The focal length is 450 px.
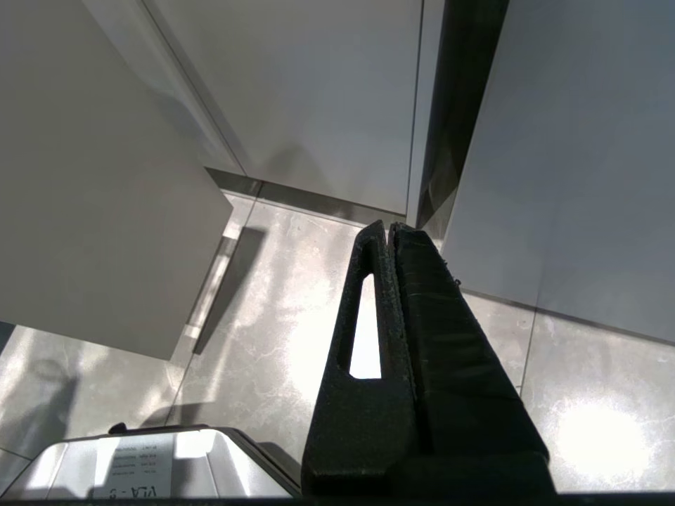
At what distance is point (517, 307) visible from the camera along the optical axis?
0.800 meters

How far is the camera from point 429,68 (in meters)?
0.470

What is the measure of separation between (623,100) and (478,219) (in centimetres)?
25.2

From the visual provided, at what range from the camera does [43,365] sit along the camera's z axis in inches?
34.99

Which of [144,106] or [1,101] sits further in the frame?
[144,106]

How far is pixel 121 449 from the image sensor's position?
23.69 inches

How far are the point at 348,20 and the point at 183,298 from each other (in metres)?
0.547

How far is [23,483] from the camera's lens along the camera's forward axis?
1.992 feet

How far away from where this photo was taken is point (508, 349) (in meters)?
0.775

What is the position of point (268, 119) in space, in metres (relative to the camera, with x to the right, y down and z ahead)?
(-0.099, -0.194, 0.660)

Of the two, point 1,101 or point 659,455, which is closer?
point 1,101

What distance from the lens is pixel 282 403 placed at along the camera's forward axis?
777 mm

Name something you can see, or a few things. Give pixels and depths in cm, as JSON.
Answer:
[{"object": "cabinet doors", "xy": [642, 154], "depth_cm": 37.9}]

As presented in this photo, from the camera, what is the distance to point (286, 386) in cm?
78.8

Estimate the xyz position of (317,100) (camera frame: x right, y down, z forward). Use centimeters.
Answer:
(-2.5, -19.5, 58.2)

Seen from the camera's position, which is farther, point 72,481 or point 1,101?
point 72,481

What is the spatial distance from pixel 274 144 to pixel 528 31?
1.566 feet

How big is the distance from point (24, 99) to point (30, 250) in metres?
0.154
